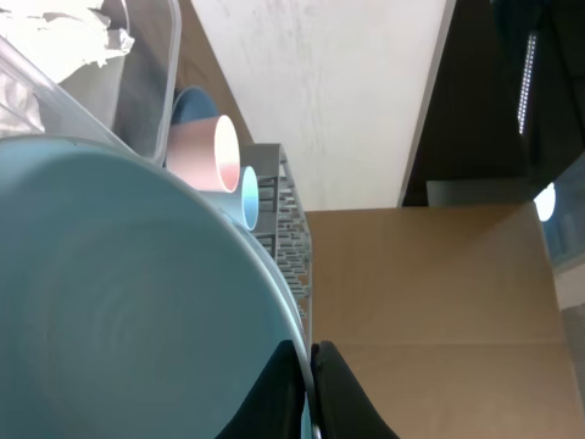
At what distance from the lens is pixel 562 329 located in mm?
1049

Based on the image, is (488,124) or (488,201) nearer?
(488,124)

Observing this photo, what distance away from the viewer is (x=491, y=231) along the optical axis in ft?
3.856

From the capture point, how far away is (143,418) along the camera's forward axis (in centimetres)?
13.7

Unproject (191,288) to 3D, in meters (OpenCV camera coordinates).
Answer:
(-0.033, 0.023, 0.130)

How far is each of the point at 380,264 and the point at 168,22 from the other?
40.64 inches

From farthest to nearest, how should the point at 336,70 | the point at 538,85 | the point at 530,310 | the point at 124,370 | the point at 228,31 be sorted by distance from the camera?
the point at 530,310
the point at 538,85
the point at 336,70
the point at 228,31
the point at 124,370

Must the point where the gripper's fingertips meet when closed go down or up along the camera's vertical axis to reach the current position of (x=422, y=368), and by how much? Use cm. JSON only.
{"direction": "down", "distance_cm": 37.4}

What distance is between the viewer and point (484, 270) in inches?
44.76

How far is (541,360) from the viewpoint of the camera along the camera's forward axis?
3.377 feet

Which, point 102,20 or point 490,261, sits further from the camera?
point 490,261

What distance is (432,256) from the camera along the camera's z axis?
1.177 meters

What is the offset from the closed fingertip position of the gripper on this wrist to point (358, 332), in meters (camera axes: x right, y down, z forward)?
(0.190, 0.290, 1.037)

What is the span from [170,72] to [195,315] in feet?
0.596

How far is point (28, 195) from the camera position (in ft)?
0.379

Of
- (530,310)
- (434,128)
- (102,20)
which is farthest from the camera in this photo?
(530,310)

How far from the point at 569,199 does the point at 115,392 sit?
2921 mm

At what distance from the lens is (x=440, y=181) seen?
1.123 meters

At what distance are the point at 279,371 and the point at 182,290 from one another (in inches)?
2.59

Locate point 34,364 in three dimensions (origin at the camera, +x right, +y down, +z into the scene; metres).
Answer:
(-0.087, 0.049, 0.135)

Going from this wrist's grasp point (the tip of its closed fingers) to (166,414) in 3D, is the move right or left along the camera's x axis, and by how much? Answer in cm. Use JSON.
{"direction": "left", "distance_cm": 4.5}

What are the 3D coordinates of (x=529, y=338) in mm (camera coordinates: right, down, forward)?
(645, 323, 1052)

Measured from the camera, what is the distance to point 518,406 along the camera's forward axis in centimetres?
99.8

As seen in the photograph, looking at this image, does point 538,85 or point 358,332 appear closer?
point 538,85

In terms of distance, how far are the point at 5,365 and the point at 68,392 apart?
2.2cm

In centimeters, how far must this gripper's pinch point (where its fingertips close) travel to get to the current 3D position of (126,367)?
7.6

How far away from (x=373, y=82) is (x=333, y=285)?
65.4 centimetres
